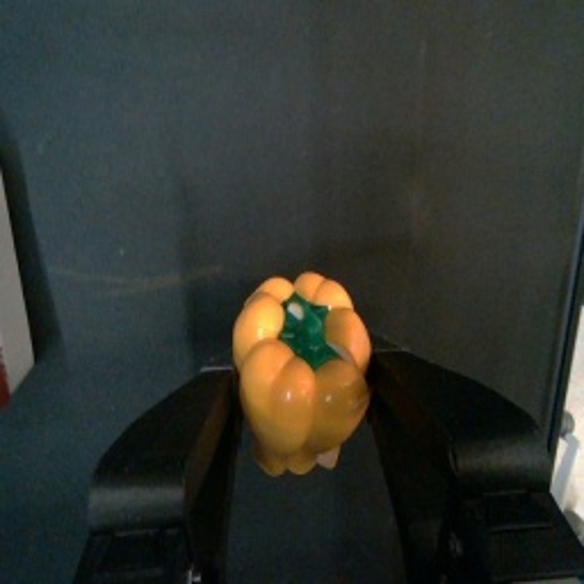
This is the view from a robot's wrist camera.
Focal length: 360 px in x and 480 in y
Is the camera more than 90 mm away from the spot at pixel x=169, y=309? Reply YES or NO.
YES
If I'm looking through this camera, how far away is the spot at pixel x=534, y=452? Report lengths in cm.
7.2 cm
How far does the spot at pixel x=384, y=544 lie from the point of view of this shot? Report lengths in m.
0.202 m
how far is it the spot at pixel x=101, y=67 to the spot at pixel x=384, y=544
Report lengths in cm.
21.8 cm
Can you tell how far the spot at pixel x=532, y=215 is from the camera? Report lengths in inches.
6.6 in
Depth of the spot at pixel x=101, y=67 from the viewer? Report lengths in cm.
12.3 cm
